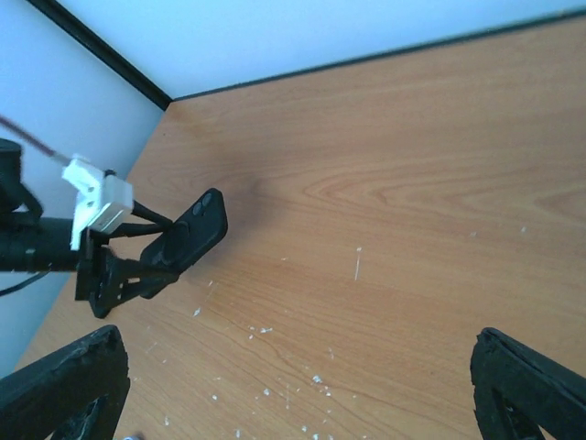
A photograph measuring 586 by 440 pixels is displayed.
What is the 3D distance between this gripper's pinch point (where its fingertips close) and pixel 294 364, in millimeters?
258

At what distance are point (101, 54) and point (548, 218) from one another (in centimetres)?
86.4

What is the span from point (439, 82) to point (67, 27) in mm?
740

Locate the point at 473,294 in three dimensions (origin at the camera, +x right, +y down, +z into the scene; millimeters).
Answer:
(138, 58, 271)

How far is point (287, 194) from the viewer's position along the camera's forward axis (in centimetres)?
44.7

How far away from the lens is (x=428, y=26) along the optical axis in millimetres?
432

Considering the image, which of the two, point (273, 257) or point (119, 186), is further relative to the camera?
point (273, 257)

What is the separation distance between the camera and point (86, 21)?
724mm

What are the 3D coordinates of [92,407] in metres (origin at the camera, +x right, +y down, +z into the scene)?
(-0.047, 0.045, 0.084)

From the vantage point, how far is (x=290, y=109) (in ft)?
1.735

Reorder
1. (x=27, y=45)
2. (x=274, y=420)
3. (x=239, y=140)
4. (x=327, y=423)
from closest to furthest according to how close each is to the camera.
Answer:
(x=327, y=423), (x=274, y=420), (x=239, y=140), (x=27, y=45)

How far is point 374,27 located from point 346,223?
0.904 feet

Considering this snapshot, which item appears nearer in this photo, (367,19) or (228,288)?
(228,288)

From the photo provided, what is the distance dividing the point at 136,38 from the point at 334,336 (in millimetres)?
697

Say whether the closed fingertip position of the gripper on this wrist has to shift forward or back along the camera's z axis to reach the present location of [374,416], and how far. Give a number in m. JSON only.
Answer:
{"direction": "forward", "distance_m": 0.176}

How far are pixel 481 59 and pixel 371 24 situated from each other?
0.521 ft

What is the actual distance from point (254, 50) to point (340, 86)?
0.202 meters

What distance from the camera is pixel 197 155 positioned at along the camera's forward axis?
63.5cm

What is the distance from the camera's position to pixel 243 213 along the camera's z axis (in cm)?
48.1

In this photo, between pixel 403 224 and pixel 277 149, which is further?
pixel 277 149

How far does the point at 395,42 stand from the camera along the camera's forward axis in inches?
18.64

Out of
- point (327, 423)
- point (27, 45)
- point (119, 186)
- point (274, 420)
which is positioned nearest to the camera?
point (327, 423)

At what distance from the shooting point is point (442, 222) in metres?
0.312

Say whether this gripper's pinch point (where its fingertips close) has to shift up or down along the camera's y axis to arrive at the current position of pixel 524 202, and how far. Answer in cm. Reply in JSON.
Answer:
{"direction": "up", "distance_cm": 4.5}

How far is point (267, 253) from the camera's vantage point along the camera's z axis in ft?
1.375

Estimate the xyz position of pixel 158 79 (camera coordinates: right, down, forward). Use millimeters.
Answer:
(-308, -320, 820)

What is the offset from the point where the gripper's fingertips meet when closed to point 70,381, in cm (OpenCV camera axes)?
(-4.8, 0.1, -2.2)
